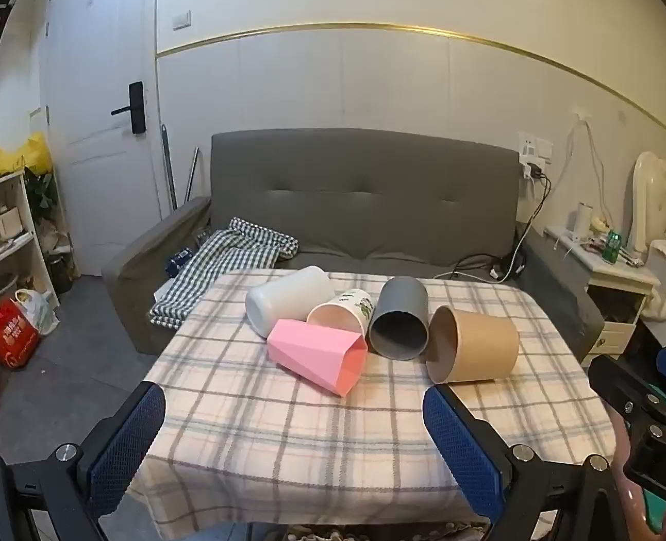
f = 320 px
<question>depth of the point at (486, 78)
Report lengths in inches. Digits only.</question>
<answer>36.8</answer>
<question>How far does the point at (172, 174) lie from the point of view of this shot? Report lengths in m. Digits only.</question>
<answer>1.228</answer>
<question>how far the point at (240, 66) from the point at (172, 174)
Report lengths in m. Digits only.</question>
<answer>0.560</answer>
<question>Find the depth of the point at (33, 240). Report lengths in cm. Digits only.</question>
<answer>109.7</answer>
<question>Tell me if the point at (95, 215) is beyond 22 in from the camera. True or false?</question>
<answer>True.</answer>
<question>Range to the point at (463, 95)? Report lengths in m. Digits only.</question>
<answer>0.981</answer>
